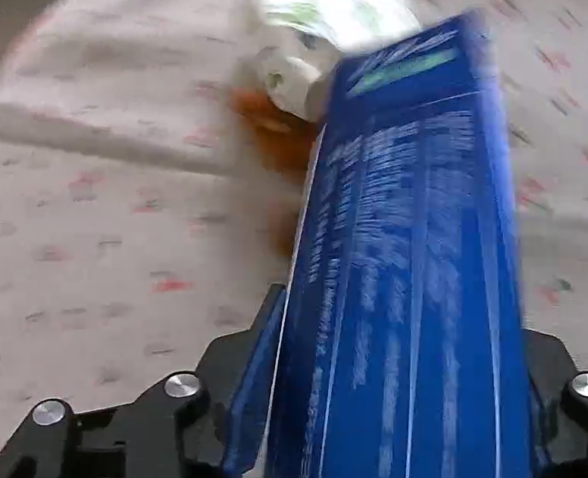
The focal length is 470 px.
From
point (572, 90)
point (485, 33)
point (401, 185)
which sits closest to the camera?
point (401, 185)

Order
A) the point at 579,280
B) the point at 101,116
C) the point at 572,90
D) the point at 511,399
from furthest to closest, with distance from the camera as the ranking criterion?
the point at 101,116
the point at 572,90
the point at 579,280
the point at 511,399

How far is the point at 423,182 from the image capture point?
10.4 centimetres

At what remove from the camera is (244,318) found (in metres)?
0.196

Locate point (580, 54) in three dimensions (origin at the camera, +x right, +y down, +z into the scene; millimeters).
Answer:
(145, -95, 195)

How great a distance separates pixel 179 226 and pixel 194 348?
57 millimetres

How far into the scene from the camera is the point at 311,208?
0.124 meters

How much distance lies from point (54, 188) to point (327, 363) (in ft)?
0.697

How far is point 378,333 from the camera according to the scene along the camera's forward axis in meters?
0.093

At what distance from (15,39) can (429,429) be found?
1.014m

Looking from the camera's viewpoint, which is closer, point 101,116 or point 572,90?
point 572,90

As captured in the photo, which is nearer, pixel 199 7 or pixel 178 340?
pixel 178 340

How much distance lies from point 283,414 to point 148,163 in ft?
0.552

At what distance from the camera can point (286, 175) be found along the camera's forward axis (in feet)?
0.694

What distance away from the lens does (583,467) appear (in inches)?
2.35

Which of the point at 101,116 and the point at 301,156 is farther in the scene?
the point at 101,116

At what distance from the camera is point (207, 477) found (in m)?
0.073

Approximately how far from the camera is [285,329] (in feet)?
0.362

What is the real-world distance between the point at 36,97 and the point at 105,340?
17.0 centimetres

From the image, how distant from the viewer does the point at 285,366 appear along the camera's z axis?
0.348ft

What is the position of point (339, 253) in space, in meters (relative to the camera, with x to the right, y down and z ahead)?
(0.011, 0.003, 0.110)

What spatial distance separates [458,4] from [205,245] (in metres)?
0.182

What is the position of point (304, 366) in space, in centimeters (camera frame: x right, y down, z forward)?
(0.2, 2.8, 10.2)
